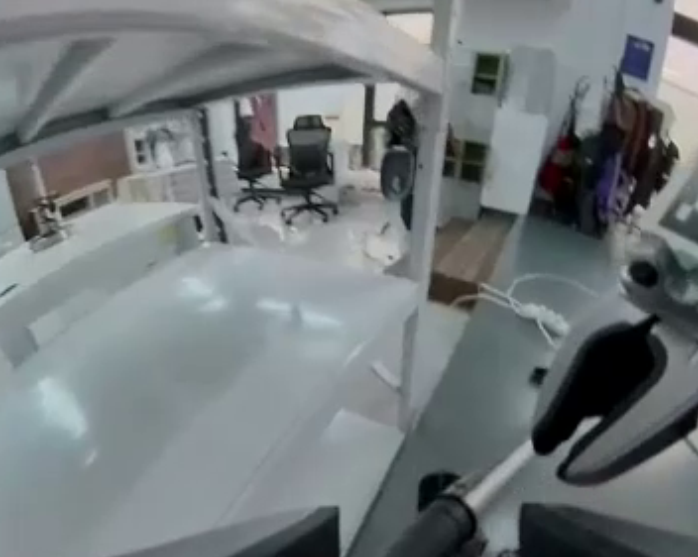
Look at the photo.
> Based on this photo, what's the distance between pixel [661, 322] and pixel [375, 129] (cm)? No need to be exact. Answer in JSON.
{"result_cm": 439}
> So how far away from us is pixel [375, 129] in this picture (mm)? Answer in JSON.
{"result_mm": 4003}
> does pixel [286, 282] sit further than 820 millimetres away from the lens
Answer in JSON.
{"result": false}
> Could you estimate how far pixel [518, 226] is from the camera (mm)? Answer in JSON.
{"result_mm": 2527}
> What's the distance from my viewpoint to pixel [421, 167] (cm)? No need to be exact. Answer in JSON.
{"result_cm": 49}
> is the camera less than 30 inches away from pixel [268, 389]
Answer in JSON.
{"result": true}
